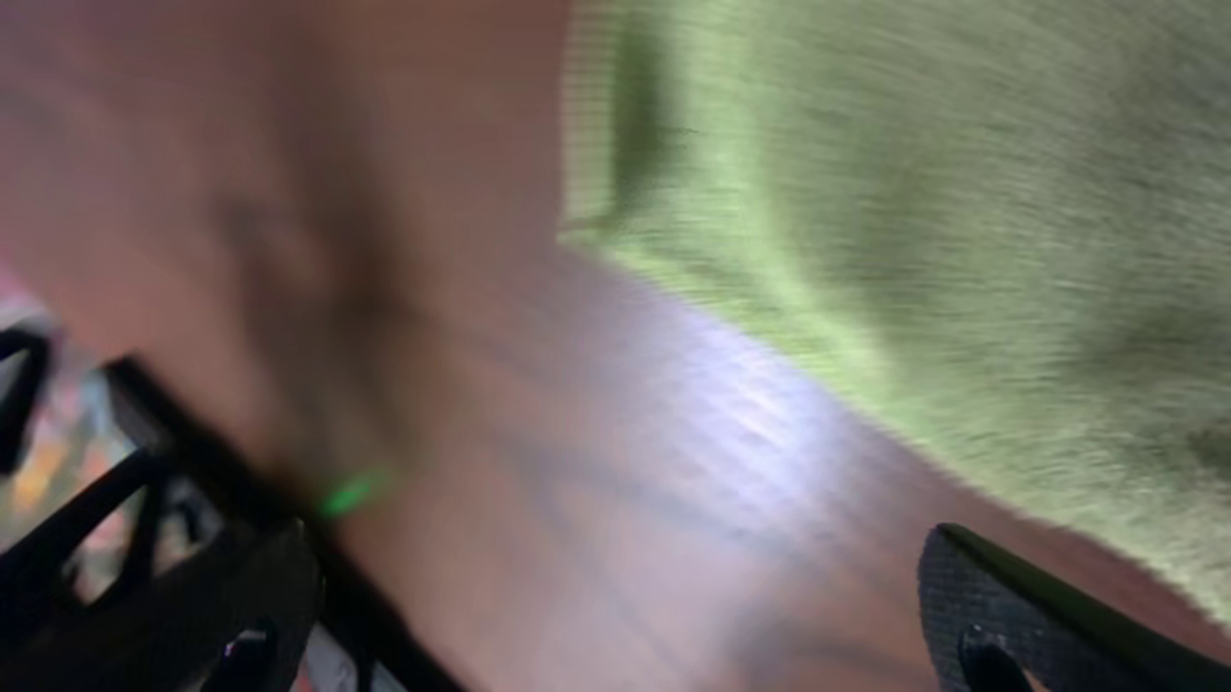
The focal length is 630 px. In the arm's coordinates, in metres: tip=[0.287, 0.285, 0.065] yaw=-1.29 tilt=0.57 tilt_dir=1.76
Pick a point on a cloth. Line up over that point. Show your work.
Cloth: pixel (924, 212)
Spot straight below the gripper: (778, 388)
Error right in the picture ≈ 0.025 m
Error up in the picture ≈ 0.046 m
Picture right, in the arm's axes = (cos(yaw), sin(yaw)) = (cos(-1.29), sin(-1.29)) = (0.277, -0.961)
Picture up, in the arm's axes = (-sin(yaw), cos(yaw)) = (0.961, 0.277)
Move = error right × picture right + error up × picture up = 0.025 × (0.277, -0.961) + 0.046 × (0.961, 0.277) = (0.051, -0.011) m
Goal = tip + move = (0.287, 0.285) + (0.051, -0.011) = (0.338, 0.274) m
Distance to move = √(0.051² + (-0.011)²) = 0.052 m
Already lined up (within 0.02 m)? 0.052 ≥ 0.02, so no
